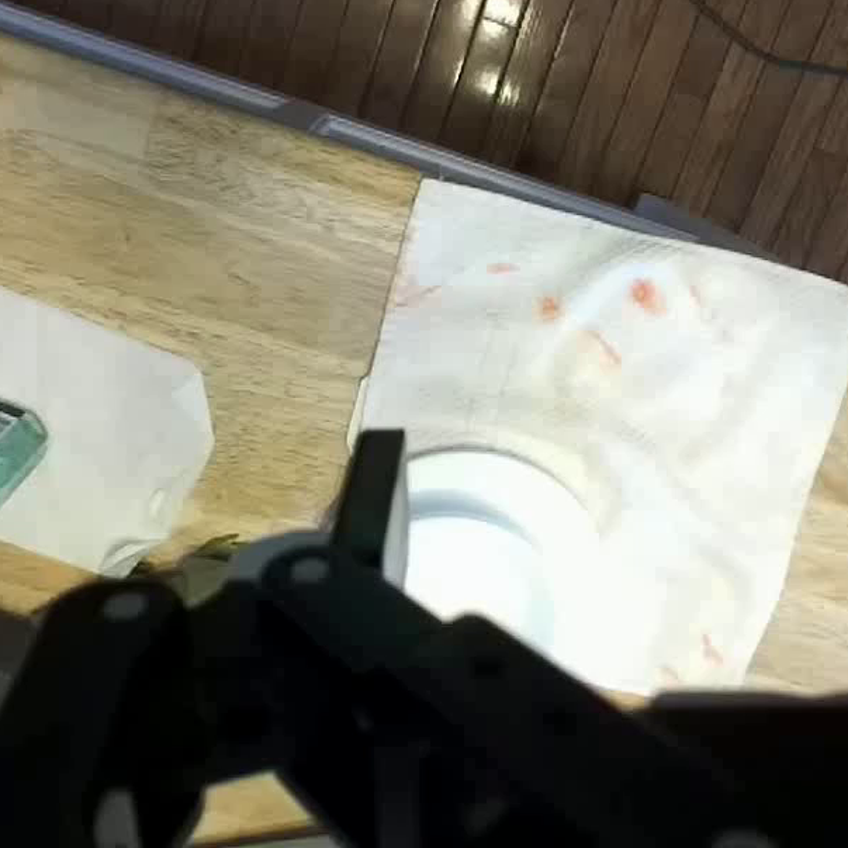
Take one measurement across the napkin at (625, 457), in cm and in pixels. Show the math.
True size ≈ 26.9 cm
Endpoints: (366, 387), (803, 505)
Apparent size = √((803 - 366)² + (505 - 387)²) = 453 px
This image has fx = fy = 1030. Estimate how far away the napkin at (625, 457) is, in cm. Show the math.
Distance from the camera = focal length · true size / apparent size = 1030 · 26.9 / 453 = 61.2 cm
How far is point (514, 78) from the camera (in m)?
1.45
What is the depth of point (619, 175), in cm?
149.7
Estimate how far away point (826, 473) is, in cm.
61.6
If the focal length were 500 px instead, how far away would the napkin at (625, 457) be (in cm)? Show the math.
Distance from the camera = focal length · true size / apparent size = 500 · 26.9 / 453 = 29.7 cm
